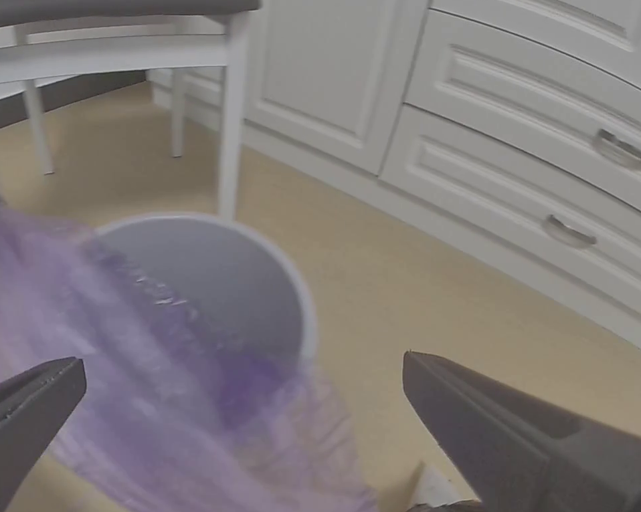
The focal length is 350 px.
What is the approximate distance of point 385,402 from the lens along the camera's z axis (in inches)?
19.76

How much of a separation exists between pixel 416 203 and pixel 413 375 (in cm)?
70.3

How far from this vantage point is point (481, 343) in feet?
2.001

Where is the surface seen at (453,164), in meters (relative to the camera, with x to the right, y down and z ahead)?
(0.266, -0.171, 0.666)

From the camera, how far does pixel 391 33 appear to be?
0.564m

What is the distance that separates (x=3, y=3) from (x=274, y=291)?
38.2cm

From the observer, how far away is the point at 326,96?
70.5cm

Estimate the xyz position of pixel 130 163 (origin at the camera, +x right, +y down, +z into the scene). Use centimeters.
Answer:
(-46.2, -21.9, 74.4)

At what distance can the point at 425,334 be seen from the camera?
60.2 centimetres

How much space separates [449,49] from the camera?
0.538m

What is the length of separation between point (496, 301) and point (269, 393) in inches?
23.93

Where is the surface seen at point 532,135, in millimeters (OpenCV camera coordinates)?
(382, -191, 558)

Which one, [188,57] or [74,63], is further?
[188,57]

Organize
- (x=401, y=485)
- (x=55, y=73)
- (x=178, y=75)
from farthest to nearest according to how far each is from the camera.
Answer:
(x=178, y=75)
(x=401, y=485)
(x=55, y=73)

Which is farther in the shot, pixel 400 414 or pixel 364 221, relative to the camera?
pixel 364 221

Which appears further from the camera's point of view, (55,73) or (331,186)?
(331,186)

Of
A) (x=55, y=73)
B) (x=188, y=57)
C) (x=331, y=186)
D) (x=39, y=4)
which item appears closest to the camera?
(x=39, y=4)

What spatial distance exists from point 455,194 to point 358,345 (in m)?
0.364

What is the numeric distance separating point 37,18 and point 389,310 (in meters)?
0.645

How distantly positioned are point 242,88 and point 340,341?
0.401 m

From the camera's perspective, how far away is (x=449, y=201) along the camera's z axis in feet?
2.343

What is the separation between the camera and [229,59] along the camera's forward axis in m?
0.360

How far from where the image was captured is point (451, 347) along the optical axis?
0.592 meters
